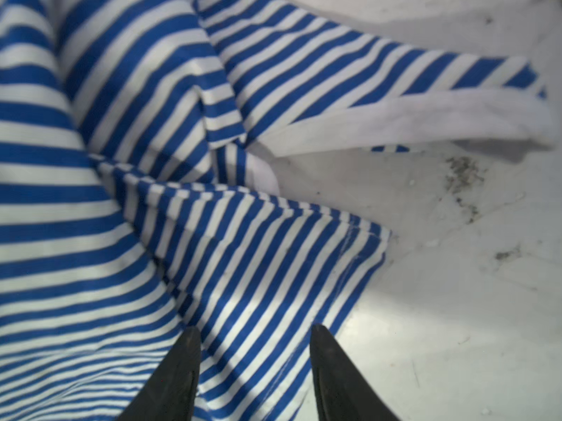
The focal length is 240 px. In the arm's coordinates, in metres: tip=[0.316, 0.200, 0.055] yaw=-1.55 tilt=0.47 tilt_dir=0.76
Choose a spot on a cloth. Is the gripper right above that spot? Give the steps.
Cloth: pixel (105, 228)
Going straight down, the gripper lands at: (269, 301)
Offset right in the image ≈ -0.049 m
Offset up in the image ≈ 0.043 m
Image right, in the arm's axes = (cos(yaw), sin(yaw)) = (cos(-1.55), sin(-1.55)) = (0.021, -1.000)
Image up, in the arm's axes = (-sin(yaw), cos(yaw)) = (1.000, 0.021)
Move = offset right × image right + offset up × image up = -0.049 × (0.021, -1.000) + 0.043 × (1.000, 0.021) = (0.042, 0.050) m
Goal = tip + move = (0.316, 0.200) + (0.042, 0.050) = (0.358, 0.250) m
Distance to move = √(0.042² + 0.050²) = 0.065 m
Lined up (within 0.02 m)? 0.065 ≥ 0.02, so no
